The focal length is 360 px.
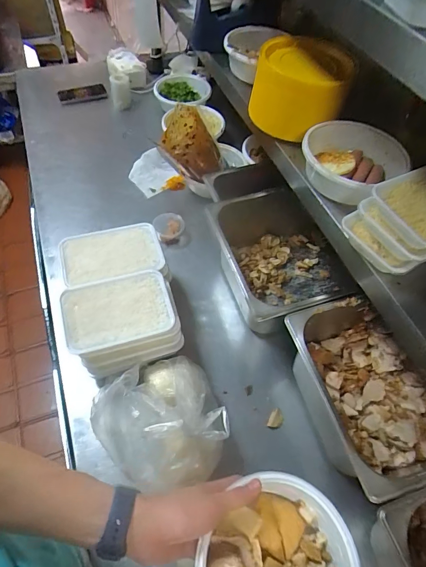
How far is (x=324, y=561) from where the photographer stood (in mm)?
403

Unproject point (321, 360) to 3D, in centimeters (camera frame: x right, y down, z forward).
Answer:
(18.9, 13.6, 62.8)

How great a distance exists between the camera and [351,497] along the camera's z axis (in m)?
0.556

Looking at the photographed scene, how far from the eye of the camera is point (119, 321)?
1.833ft

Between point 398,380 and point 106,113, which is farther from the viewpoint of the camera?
point 106,113

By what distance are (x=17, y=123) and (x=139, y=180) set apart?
5.410 feet

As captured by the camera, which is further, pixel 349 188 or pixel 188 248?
pixel 188 248

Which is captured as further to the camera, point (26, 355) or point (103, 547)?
point (26, 355)

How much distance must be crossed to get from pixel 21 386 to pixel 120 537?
1.322 meters

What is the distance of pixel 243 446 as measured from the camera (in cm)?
62.7

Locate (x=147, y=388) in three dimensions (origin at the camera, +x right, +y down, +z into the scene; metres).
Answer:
(-0.095, 0.152, 0.521)

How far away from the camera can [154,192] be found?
36.62 inches

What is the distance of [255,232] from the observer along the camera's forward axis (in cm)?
83.2

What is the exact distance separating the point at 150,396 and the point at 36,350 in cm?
119.4

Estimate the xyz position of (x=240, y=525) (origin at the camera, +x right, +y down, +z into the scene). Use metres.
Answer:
(0.031, 0.270, 0.400)

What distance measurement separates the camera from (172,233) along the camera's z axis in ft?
2.668

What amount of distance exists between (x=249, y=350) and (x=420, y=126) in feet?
1.597

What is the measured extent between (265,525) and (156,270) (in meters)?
0.388

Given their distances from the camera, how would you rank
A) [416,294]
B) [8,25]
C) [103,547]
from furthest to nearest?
1. [8,25]
2. [416,294]
3. [103,547]

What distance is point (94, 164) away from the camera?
3.385 feet

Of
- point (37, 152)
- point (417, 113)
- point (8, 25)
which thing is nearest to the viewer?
point (417, 113)

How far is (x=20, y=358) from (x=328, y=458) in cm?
135.1

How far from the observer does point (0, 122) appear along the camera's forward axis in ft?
6.776
